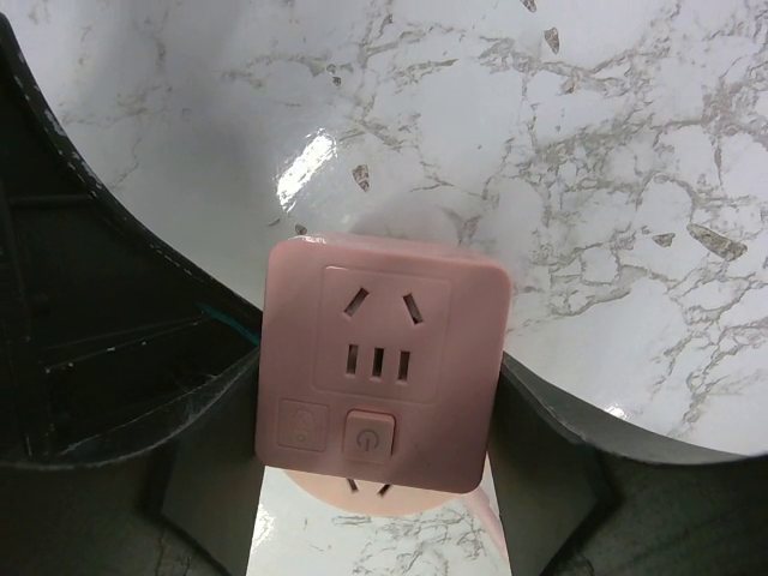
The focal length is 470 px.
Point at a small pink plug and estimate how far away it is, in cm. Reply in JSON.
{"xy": [382, 329], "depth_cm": 11.2}
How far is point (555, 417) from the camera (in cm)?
8.7
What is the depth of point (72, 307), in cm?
11.4
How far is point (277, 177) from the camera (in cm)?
19.3
